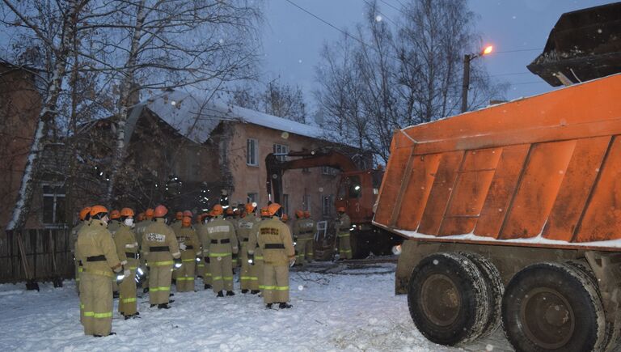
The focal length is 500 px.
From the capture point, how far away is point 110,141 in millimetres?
14828

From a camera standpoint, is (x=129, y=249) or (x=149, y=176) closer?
(x=129, y=249)

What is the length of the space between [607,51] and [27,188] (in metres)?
12.7

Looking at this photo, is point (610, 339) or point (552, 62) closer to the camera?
point (610, 339)

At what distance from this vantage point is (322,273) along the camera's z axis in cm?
1369

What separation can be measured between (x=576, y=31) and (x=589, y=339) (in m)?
4.15

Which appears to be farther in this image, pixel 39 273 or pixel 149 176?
pixel 149 176

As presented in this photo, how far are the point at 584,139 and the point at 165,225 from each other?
7187 millimetres

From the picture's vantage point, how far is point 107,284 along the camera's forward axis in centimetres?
720

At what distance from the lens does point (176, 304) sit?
9.62m

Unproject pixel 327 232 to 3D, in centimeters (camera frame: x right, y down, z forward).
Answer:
(80, 272, 2386)

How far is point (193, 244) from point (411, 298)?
6.25 m

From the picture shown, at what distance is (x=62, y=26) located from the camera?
12.2 m

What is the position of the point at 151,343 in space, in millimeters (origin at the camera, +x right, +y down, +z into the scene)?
(-2146, 2261, 6707)

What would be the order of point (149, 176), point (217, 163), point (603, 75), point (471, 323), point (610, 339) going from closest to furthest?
point (610, 339)
point (471, 323)
point (603, 75)
point (149, 176)
point (217, 163)

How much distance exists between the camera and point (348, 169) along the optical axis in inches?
737

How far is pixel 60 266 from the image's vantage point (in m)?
13.7

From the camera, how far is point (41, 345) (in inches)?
262

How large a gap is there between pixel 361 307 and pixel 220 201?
13758 mm

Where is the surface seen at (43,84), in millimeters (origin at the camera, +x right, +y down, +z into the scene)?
(-7376, -2522, 13703)

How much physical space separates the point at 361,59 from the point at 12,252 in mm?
20329

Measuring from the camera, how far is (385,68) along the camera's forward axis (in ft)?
88.6

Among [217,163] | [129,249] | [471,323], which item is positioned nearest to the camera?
[471,323]
